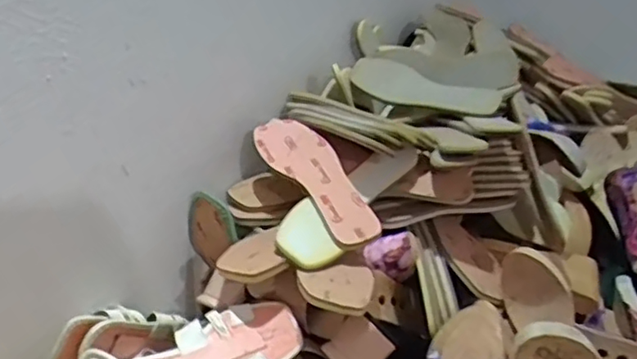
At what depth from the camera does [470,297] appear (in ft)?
2.62

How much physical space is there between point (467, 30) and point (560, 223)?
0.40 metres

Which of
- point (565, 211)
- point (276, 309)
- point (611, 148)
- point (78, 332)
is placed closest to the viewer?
point (78, 332)

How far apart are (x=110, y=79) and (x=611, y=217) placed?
0.80 metres

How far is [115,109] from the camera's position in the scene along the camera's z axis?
66.4 centimetres

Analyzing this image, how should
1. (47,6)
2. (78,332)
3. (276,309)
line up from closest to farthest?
(47,6)
(78,332)
(276,309)

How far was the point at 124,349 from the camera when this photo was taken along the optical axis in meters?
0.66

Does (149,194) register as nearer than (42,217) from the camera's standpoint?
No

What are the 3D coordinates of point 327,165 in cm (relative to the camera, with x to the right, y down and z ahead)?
(1.2, -1.8, 79.4)

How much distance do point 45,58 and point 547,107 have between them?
882 mm

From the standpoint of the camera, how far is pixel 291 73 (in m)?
0.95

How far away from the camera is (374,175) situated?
82.9 cm

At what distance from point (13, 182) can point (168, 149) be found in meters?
0.20

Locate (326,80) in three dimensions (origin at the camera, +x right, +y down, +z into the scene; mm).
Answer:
(12, -158, 994)

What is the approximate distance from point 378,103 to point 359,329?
1.370 feet

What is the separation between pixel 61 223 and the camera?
63.6cm

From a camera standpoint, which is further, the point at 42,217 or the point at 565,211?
the point at 565,211

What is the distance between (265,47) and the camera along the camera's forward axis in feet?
2.90

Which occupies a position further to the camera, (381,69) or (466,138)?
(381,69)

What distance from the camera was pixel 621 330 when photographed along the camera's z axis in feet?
3.14

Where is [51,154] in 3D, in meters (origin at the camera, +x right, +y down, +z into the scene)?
(-0.264, -0.025, 0.613)

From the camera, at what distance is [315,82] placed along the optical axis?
99.3 centimetres

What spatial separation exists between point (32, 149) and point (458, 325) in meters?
0.48
